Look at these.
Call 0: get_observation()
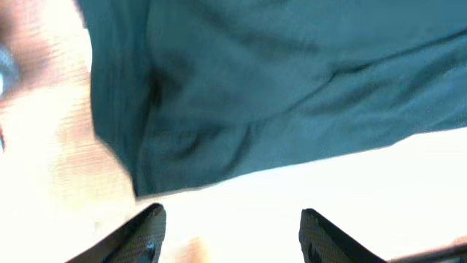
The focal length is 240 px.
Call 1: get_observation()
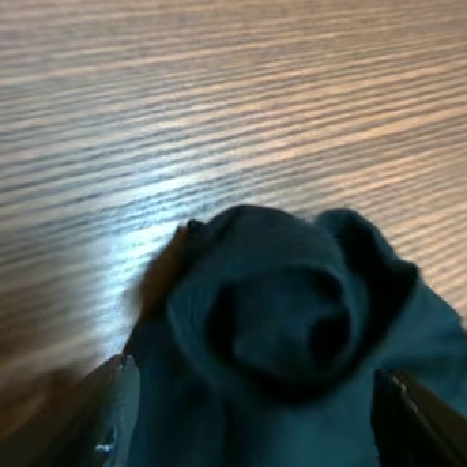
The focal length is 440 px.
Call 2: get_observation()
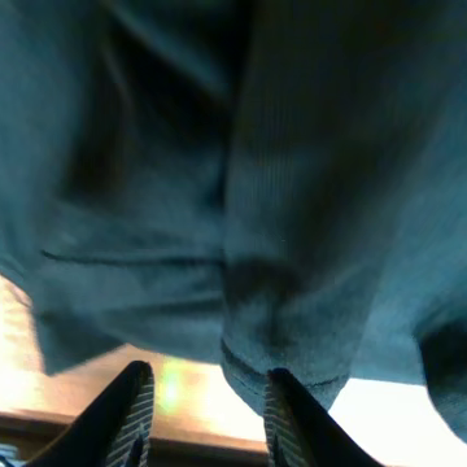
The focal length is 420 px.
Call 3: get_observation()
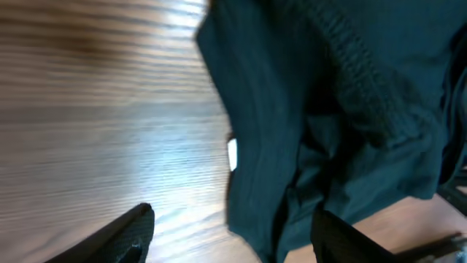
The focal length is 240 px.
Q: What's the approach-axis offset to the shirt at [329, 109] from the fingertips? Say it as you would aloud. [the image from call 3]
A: One hundred eight millimetres.
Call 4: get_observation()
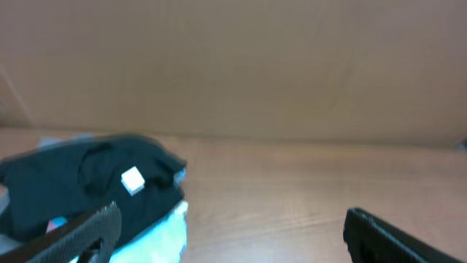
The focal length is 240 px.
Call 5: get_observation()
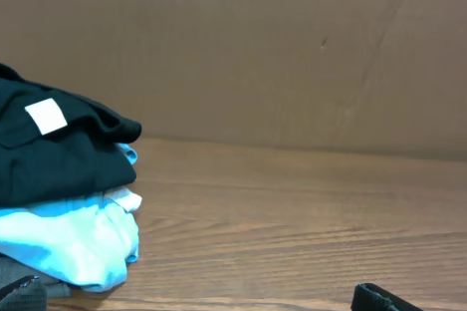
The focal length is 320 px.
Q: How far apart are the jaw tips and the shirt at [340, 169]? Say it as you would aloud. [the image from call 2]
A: Fifty-nine millimetres.
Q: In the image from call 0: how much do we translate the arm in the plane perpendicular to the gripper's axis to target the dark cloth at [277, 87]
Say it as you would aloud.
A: Forty-three millimetres right, eight millimetres up.
